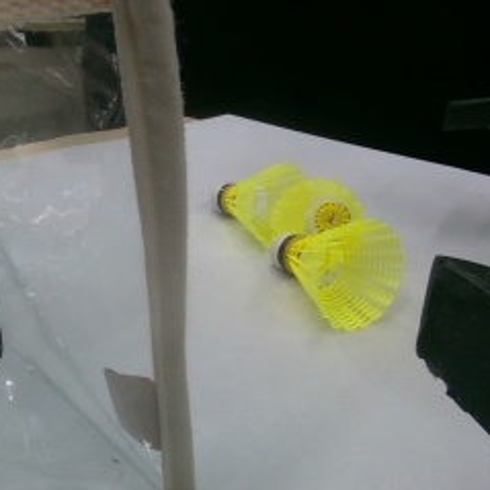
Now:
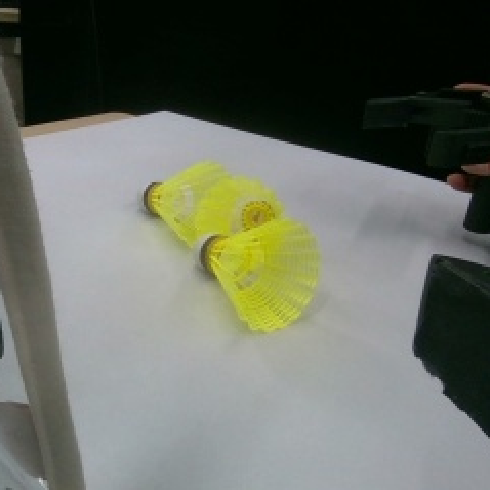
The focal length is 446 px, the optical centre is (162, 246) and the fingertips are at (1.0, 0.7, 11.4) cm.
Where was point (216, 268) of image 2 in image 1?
[295, 267]
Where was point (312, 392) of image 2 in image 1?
[398, 390]
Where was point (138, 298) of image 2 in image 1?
[218, 294]
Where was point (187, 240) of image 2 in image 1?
[263, 240]
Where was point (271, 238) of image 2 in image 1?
[352, 238]
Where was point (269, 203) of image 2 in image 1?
[346, 205]
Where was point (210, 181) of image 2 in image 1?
[285, 182]
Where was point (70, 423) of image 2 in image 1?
[187, 398]
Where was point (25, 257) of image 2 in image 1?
[171, 241]
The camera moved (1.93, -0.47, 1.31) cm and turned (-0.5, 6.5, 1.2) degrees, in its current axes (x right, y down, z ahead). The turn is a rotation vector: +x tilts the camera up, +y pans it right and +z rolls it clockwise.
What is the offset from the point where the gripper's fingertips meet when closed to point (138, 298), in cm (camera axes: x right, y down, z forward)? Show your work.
In image 1: (218, 294)
Lens distortion: small
With the camera's turn undone = (218, 294) rotated by (0.5, -6.5, -1.2) degrees = (168, 289)
Parallax in x = 168 − 138 = 30 px
Pixels from centre = 168 − 162 = 6 px
Depth = (focal length × move right − pixels from centre × move ahead) / parallax = (446 × 1.93 − 6 × 1.31) / 30 = (860.78 − 7.86) / 30 = 852.92 / 30 = 28.4 cm
Right of the camera = (x − centre x) × depth / focal length = (138 − 162) × 28.4 / 446 = -1.5 cm
Down from the camera = (y − centre y) × depth / focal length = (298 − 246) × 28.4 / 446 = 3.3 cm
Offset = (right, down, depth) − fingertips = (-1.5, 3.3, 28.4) − (1.0, 0.7, 11.4) = (-2.5, 2.6, 17.0) cm
Between the fingers? no
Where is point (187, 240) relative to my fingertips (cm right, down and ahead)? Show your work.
In image 1: (263, 240)
Lens distortion: small
With the camera's turn undone = (263, 240) rotated by (0.5, -6.5, -1.2) degrees = (211, 235)
Parallax in x = 211 − 187 = 24 px
Pixels from centre = 211 − 162 = 49 px
Depth = (focal length × move right − pixels from centre × move ahead) / parallax = (446 × 1.93 − 49 × 1.31) / 24 = (860.78 − 64.19) / 24 = 796.59 / 24 = 33.2 cm
Right of the camera = (x − centre x) × depth / focal length = (187 − 162) × 33.2 / 446 = 1.9 cm
Down from the camera = (y − centre y) × depth / focal length = (240 − 246) × 33.2 / 446 = -0.4 cm
Offset = (right, down, depth) − fingertips = (1.9, -0.4, 33.2) − (1.0, 0.7, 11.4) = (0.9, -1.1, 21.8) cm
Between the fingers? no
